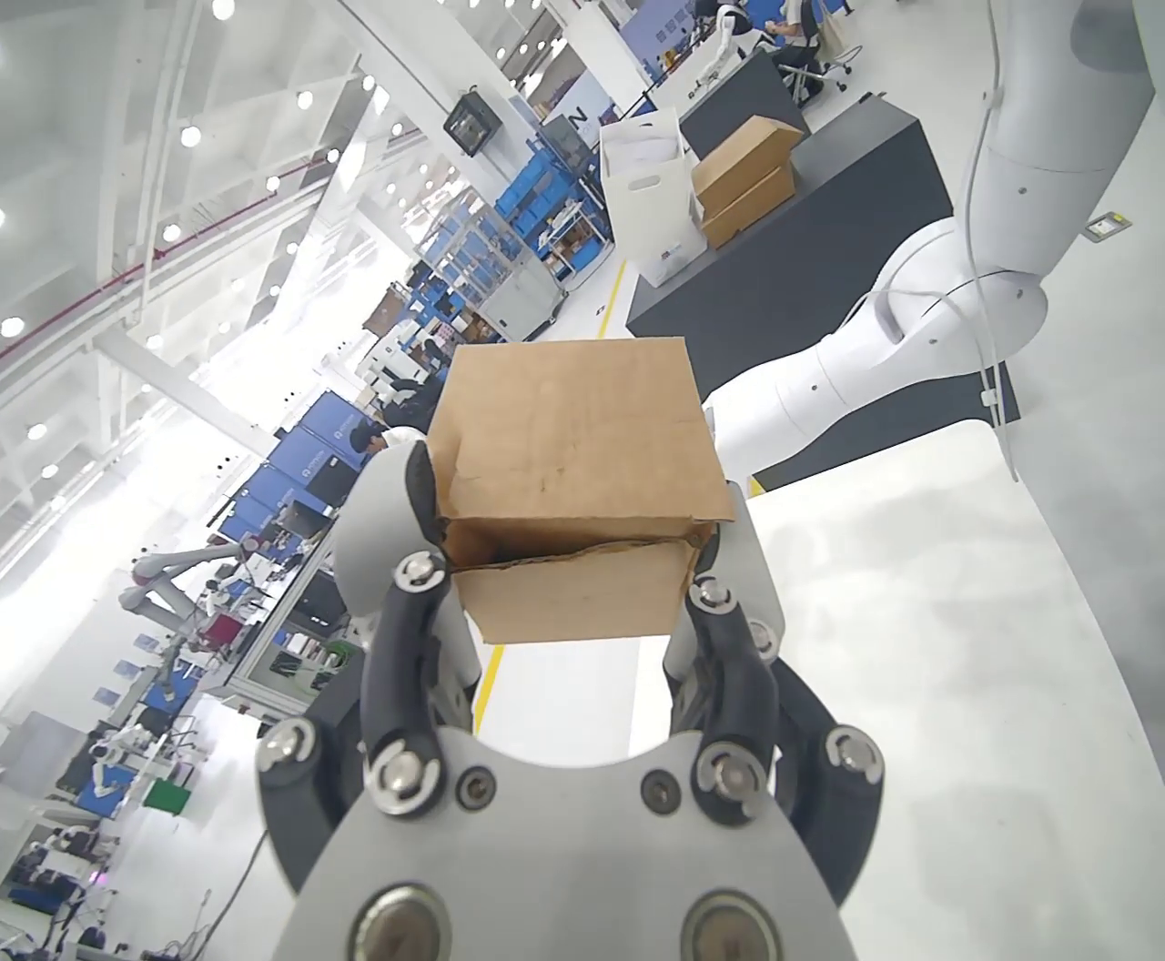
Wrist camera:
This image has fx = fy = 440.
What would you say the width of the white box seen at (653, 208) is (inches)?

8.3 inches

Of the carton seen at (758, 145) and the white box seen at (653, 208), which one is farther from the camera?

the white box

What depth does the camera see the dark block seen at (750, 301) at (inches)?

43.0 inches

